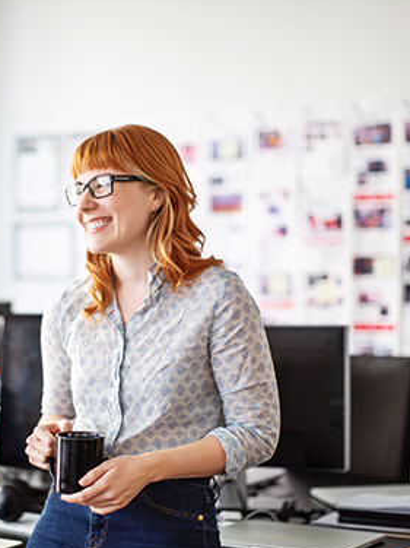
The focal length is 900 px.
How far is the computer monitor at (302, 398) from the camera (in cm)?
203.1
